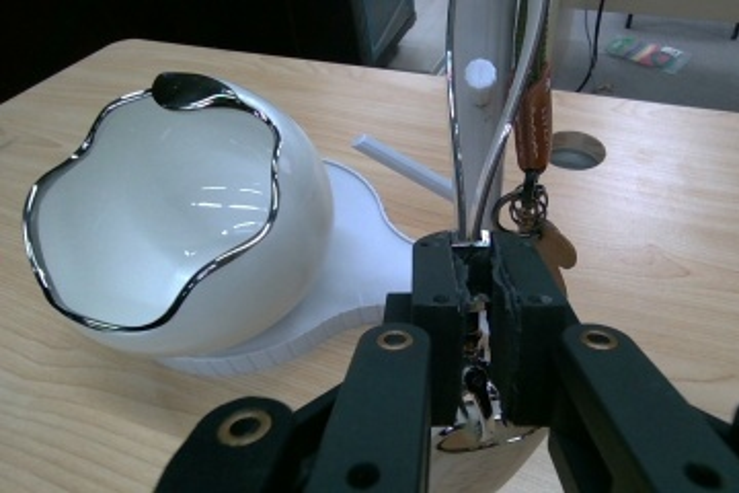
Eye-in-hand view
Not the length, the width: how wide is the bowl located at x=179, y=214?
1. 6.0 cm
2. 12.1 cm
2.
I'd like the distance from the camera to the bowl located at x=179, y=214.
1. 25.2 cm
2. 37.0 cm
1.
